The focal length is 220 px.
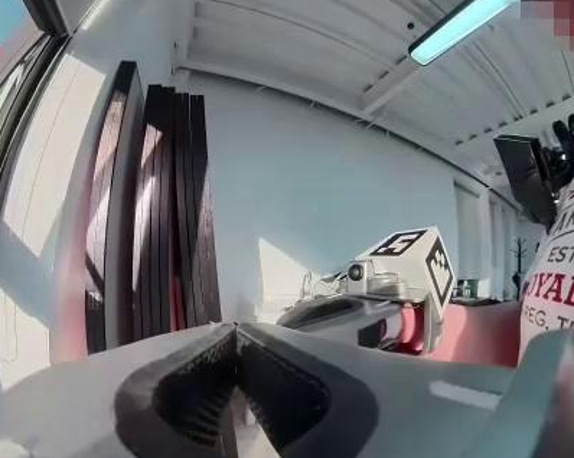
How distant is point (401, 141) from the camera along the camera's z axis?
7.428 feet

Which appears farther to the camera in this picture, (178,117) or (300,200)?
(300,200)

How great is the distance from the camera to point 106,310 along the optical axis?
447mm

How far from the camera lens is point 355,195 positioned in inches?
77.14

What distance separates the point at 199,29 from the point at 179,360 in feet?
7.499

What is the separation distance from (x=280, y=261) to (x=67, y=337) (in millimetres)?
1395

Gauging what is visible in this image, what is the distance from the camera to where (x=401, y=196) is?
7.096 feet

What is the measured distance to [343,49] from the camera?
1.725m

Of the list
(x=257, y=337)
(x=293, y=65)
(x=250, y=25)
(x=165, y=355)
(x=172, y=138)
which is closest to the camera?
(x=165, y=355)

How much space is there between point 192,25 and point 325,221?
2.035 meters

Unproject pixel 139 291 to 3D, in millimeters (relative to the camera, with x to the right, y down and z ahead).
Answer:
(-458, 210, 573)

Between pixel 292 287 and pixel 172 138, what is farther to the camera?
pixel 292 287

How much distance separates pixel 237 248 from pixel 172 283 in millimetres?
947

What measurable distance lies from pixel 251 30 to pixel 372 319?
2.211 metres

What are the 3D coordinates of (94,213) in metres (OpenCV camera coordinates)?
(-0.529, -0.039, 0.452)

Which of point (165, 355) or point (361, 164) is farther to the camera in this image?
point (361, 164)

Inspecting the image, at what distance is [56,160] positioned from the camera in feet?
1.242

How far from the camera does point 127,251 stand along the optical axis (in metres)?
0.581

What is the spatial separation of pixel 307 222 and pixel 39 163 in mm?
1667

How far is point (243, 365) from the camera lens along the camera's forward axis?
0.098 meters

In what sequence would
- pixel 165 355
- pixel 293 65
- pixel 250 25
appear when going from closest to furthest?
pixel 165 355 < pixel 250 25 < pixel 293 65

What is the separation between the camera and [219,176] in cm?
155.5

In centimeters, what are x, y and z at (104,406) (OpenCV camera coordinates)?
(-4.2, 4.7, 3.4)
